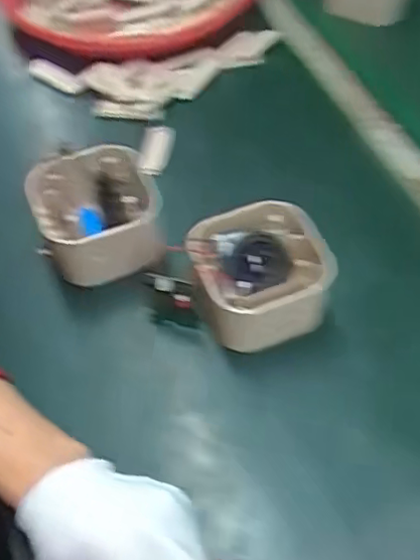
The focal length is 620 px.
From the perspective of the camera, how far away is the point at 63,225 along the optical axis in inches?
20.40

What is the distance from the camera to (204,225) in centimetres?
46.8

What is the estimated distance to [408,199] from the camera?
54.3cm

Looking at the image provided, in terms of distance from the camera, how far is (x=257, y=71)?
2.210 feet

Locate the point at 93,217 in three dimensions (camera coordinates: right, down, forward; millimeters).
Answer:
(-99, -53, 534)

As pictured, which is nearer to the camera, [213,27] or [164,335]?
[164,335]

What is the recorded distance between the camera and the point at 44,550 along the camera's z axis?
1.106 feet

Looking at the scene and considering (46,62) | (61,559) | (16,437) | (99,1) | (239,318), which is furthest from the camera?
(99,1)

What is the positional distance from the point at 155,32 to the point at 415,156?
312 mm

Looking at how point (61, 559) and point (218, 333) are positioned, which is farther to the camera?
point (218, 333)

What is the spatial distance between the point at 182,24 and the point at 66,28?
5.31 inches

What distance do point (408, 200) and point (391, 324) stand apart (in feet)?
0.448

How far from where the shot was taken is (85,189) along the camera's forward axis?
0.526 m

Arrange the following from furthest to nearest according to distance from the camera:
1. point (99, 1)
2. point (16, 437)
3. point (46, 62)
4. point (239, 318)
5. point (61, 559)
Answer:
1. point (99, 1)
2. point (46, 62)
3. point (239, 318)
4. point (16, 437)
5. point (61, 559)

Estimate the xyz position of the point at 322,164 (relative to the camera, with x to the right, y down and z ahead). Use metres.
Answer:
(0.110, -0.112, 0.608)

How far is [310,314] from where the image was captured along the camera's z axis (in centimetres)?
44.2

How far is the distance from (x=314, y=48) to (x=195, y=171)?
0.213m

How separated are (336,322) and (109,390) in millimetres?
205

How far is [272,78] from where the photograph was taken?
26.46 inches

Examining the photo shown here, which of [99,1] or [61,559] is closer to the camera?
[61,559]

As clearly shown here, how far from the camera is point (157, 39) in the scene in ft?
2.275

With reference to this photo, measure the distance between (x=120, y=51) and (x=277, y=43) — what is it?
17.0 cm

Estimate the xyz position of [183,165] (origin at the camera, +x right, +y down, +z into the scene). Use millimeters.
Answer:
(-26, -114, 626)
